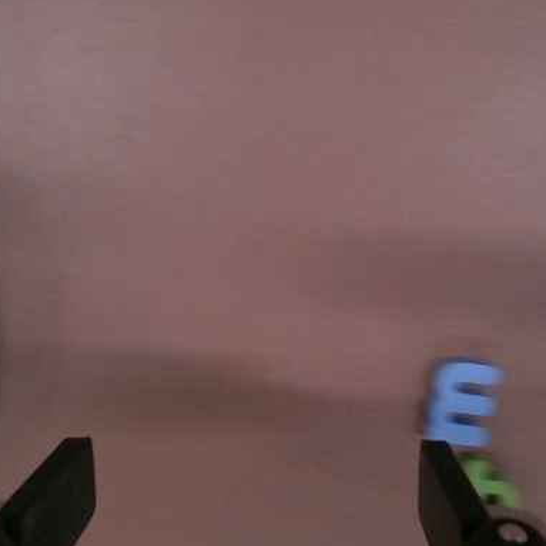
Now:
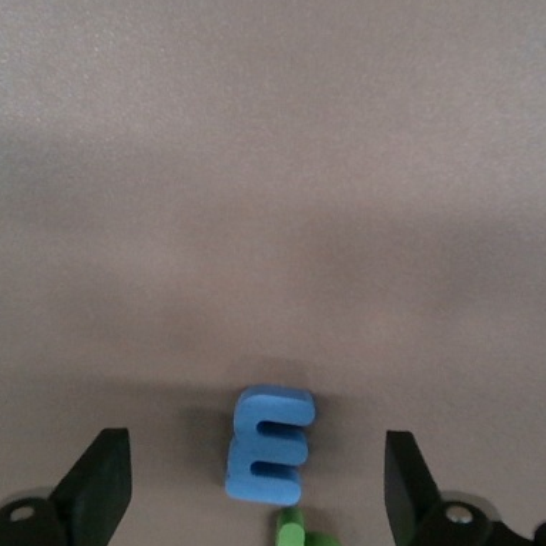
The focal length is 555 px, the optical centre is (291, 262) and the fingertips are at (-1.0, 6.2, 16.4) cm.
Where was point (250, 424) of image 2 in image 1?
[445, 384]
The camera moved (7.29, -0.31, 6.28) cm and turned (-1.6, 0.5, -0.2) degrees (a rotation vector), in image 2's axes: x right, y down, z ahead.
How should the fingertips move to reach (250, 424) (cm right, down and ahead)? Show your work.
In image 1: (445, 384)
Lens distortion: small
With the camera's turn undone = (445, 384) rotated by (1.6, -0.5, 0.2) degrees = (439, 368)
Disparity in x = 439 - 250 = 189 px
Pixels from centre = 439 - 291 = 148 px
Depth = (focal length * move right - pixels from centre * move ahead) / disparity = (555 * 7.29 - 148 * 6.28) / 189 = (4045.95 - 929.44) / 189 = 3116.51 / 189 = 16.5 cm
Right of the camera = (x - centre x) * depth / focal length = (250 - 291) * 16.5 / 555 = -1.2 cm
Down from the camera = (y - centre y) * depth / focal length = (424 - 262) * 16.5 / 555 = 4.8 cm
Offset = (right, down, depth) - fingertips = (-1.2, 4.8, 16.5) - (-1.0, 6.2, 16.4) = (-0.2, -1.4, 0.1) cm
Between the fingers? maybe
